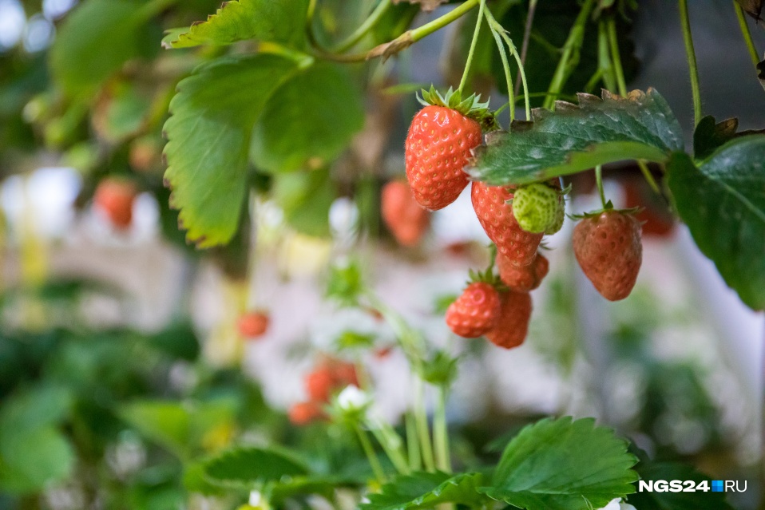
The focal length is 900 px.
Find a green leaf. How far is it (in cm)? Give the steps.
Location: (580, 138)
Edge pixels: (465, 168), (675, 117)
Size in the image = √((675 - 465)² + (168 - 117)²) = 216 px
Real size ≈ 7.3 cm
Distance from the camera = focal length · real size / size in the image = 900 · 7.3 / 216 = 30.4 cm
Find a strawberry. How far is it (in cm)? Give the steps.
Location: (441, 146)
Edge pixels: (427, 208), (454, 93)
Size in the image = √((454 - 427)² + (208 - 93)²) = 118 px
Real size ≈ 4.3 cm
Distance from the camera = focal length · real size / size in the image = 900 · 4.3 / 118 = 32.8 cm
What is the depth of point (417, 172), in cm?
33.0
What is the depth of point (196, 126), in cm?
38.2
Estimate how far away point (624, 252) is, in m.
0.339
